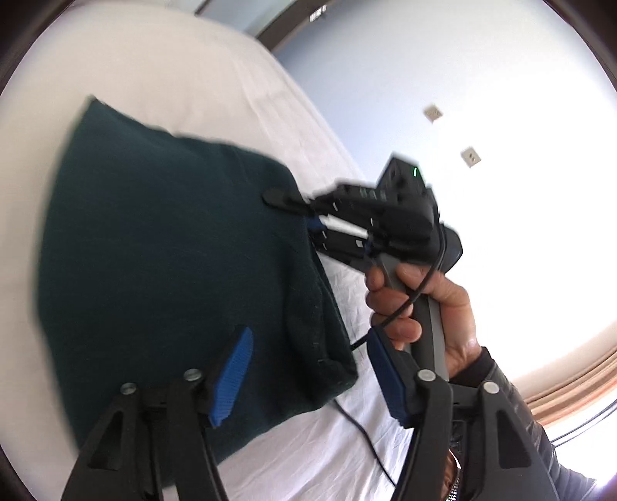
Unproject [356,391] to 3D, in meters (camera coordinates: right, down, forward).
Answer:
(0.056, 0.150, 0.248)

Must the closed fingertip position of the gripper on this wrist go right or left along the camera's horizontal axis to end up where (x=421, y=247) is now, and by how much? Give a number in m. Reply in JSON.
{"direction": "right", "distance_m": 0.108}

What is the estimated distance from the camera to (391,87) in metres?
0.976

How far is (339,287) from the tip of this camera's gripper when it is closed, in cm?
18.5

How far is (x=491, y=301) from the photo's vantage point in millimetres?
884

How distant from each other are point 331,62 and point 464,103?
0.922 metres

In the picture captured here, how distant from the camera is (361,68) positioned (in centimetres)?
104.3

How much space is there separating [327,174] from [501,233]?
3.062 ft

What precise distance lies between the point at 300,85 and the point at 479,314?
1819mm

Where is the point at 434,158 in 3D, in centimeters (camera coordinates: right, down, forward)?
(61.2, -52.0, 94.7)

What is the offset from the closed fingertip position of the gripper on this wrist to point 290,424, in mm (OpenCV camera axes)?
(-16, 103, 39)

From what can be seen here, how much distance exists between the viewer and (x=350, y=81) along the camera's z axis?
111.0 centimetres

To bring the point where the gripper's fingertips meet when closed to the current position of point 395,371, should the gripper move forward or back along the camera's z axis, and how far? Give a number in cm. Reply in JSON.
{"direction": "back", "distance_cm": 4.8}

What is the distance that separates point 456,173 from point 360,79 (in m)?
0.801

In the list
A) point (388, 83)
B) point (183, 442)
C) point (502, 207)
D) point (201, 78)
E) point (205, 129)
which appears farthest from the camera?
point (388, 83)

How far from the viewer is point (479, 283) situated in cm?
91.5

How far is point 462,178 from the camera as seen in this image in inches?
34.72

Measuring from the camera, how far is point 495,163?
0.758 metres

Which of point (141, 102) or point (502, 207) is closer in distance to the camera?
point (141, 102)

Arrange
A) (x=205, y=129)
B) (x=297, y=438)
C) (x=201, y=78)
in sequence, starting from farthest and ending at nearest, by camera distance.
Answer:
(x=201, y=78)
(x=205, y=129)
(x=297, y=438)

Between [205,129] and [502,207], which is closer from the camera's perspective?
[205,129]

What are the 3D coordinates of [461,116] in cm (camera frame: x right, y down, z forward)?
(74.6, -72.7, 79.9)

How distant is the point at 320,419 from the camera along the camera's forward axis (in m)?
0.192

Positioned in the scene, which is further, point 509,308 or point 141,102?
point 509,308

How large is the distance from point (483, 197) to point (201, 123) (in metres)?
1.124

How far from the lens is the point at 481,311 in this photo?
3.034 ft

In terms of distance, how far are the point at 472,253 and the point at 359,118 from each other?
948 mm
